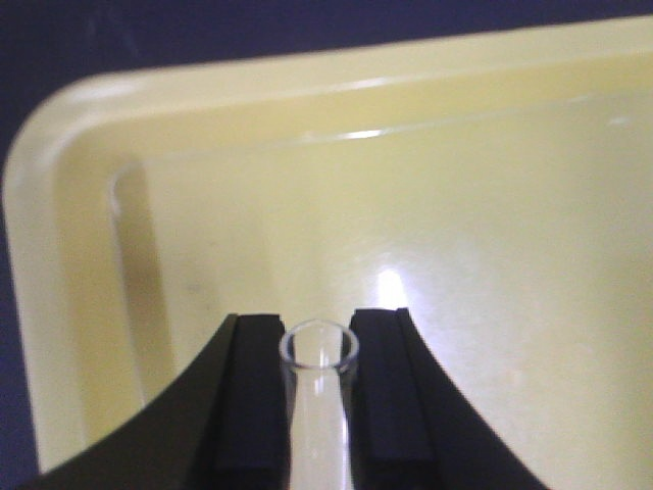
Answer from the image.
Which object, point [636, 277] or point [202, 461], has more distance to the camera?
point [636, 277]
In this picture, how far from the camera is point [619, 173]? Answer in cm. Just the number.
22.4
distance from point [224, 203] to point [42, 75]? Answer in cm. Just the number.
8.3
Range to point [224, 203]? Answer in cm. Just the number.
19.7
